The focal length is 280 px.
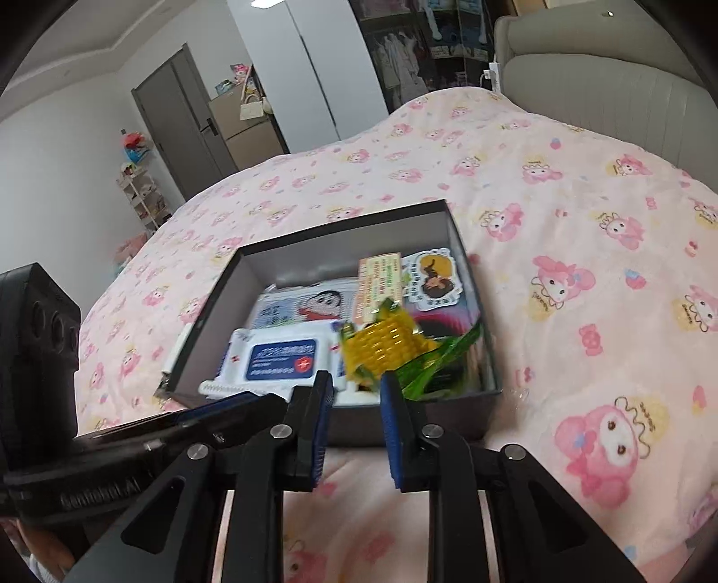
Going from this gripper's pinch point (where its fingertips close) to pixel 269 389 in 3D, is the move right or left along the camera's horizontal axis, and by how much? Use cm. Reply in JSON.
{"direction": "left", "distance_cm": 7.9}

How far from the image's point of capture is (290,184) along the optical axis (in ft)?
2.738

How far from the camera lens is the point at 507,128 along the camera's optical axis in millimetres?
479

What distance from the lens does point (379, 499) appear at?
0.192m

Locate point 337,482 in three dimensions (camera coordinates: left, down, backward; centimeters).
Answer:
(1.6, 15.9, -21.6)

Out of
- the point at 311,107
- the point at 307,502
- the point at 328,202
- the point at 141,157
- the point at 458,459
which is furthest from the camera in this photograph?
the point at 141,157

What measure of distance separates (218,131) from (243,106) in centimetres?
70.4

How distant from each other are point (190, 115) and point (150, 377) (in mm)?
2752

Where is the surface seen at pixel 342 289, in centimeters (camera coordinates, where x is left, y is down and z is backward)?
(1.5, -2.2, -34.2)

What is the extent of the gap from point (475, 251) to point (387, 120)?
0.851m

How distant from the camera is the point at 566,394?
0.549ft

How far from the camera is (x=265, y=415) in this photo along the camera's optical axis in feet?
0.382

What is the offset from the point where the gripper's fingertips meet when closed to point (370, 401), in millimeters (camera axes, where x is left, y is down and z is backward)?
(-11, 36, -76)

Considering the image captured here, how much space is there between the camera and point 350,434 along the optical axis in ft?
0.700

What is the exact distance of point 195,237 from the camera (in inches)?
31.11

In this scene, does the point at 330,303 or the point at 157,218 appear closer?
the point at 330,303

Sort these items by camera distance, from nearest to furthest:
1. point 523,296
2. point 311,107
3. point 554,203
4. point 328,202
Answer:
1. point 523,296
2. point 554,203
3. point 328,202
4. point 311,107

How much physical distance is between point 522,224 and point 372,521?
0.398 meters

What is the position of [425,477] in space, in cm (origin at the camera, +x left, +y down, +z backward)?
(-2.0, 4.8, -6.7)

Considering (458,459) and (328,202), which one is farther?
(328,202)

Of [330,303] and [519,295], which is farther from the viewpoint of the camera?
[330,303]

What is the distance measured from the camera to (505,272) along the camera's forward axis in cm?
29.9

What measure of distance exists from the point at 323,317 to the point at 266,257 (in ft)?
0.459

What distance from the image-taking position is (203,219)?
0.889m

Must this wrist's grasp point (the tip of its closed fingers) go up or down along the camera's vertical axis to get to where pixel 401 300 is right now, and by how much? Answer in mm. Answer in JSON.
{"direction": "up", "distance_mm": 44}

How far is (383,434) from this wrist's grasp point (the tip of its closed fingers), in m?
0.104

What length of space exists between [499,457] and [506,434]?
15.4cm
